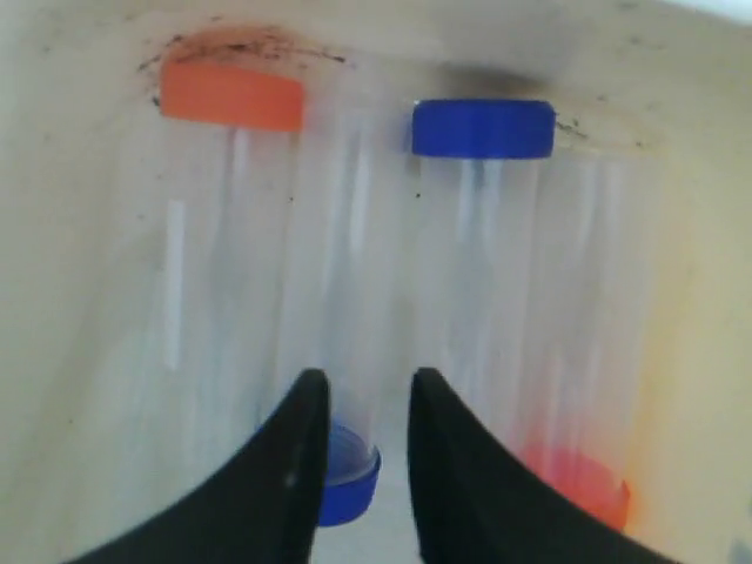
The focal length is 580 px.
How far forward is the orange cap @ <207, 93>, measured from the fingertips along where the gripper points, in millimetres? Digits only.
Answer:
42
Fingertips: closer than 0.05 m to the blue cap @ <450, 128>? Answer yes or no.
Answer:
No
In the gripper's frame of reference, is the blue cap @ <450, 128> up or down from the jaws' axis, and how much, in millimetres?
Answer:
up 53
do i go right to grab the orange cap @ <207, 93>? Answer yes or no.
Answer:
No
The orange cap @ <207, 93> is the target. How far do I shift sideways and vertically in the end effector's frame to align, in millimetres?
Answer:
left 39; up 61
